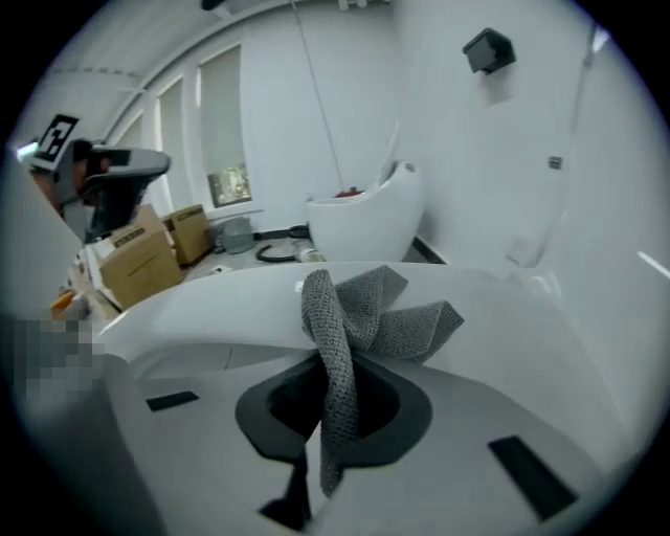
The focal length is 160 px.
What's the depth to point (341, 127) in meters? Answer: Maybe 1.21 m.
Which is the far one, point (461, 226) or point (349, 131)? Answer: Point (349, 131) is farther.
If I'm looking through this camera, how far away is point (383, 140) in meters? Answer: 1.23 m from the camera.
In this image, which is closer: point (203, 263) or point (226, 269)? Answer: Point (226, 269).
